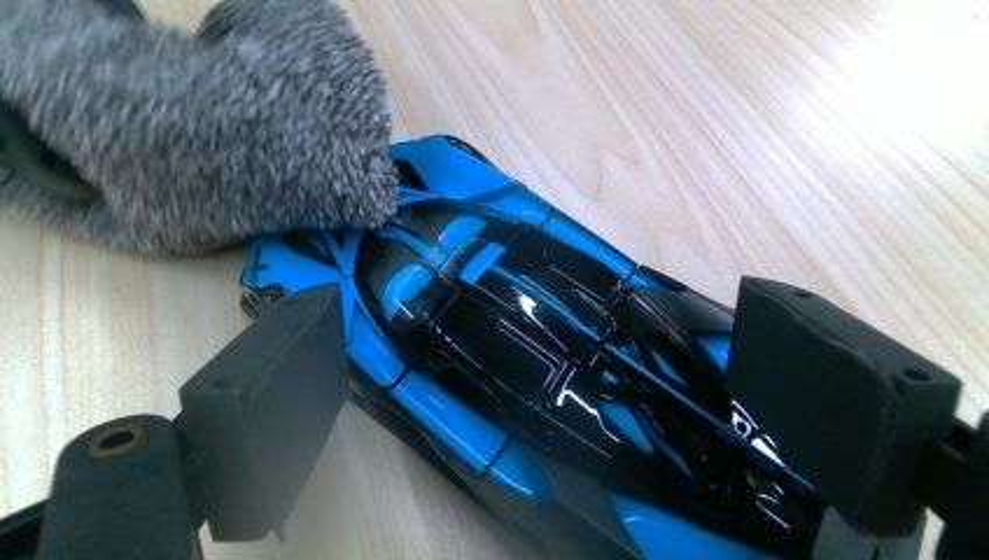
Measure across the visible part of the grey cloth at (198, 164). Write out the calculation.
True span ≈ 5.3 cm
Opposite edges: (198, 33), (198, 253)
Apparent span = 253 - 33 = 220 px
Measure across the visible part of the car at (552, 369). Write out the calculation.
True span ≈ 5.7 cm
Opposite edges: (462, 489), (634, 262)
Apparent span = sqrt((634 - 462)^2 + (489 - 262)^2) = 285 px
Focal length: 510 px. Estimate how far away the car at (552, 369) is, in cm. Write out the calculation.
Depth = focal length * true span / apparent span = 510 * 5.7 / 285 = 10.2 cm
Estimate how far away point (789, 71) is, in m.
0.207
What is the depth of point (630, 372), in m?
0.099
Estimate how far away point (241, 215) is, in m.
0.117
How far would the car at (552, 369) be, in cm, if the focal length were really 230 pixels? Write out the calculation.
Depth = focal length * true span / apparent span = 230 * 5.7 / 285 = 4.6 cm
